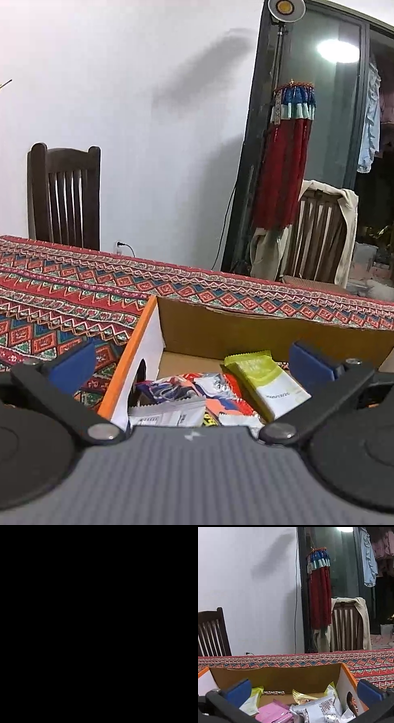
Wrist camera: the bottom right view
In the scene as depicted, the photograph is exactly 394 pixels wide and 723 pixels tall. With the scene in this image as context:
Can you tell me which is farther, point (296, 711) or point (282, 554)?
point (282, 554)

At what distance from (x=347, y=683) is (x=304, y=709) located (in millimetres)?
116

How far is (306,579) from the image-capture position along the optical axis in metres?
1.64

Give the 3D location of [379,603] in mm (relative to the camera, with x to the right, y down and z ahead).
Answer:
(1852, -518, 3262)

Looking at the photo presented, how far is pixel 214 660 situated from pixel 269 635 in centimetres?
130.1

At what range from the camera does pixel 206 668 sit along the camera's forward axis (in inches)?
13.57

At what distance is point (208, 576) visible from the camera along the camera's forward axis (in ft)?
3.43

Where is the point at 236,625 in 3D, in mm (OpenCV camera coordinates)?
(-565, -3, 1482)

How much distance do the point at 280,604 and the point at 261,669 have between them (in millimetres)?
1581

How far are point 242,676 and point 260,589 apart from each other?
5.373 feet

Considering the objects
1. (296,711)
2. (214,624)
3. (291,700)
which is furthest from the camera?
(214,624)

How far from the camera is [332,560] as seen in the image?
1940 mm

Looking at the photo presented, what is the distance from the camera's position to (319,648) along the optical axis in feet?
5.28

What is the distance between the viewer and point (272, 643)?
1928 millimetres

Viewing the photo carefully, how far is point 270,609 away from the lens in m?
1.89

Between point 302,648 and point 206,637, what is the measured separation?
3.999 feet

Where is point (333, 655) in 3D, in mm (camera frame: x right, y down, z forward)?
(141, 114, 589)

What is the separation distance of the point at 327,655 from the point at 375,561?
2.71 m

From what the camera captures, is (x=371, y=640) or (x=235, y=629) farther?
(x=371, y=640)

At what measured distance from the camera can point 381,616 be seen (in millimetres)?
3331

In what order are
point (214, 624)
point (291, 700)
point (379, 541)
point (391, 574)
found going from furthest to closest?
point (391, 574), point (379, 541), point (214, 624), point (291, 700)

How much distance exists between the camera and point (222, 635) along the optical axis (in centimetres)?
115.1

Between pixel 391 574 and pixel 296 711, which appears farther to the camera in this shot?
pixel 391 574
